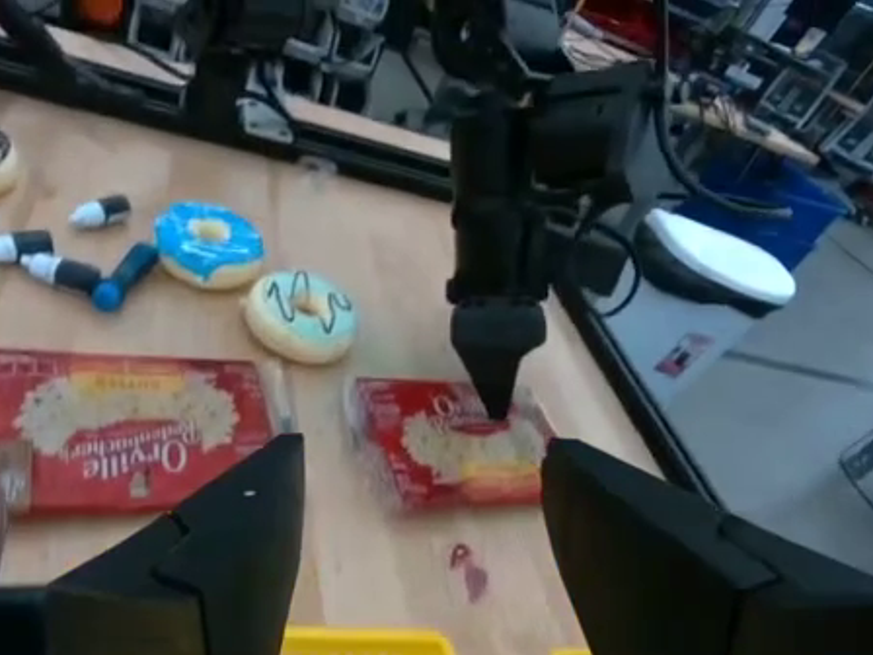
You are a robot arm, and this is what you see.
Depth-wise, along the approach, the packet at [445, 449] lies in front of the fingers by 26 cm.
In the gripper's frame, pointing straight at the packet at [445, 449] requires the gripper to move down.
